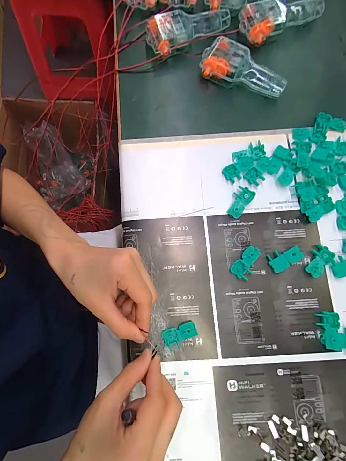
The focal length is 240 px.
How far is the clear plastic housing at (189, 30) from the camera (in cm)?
35.9
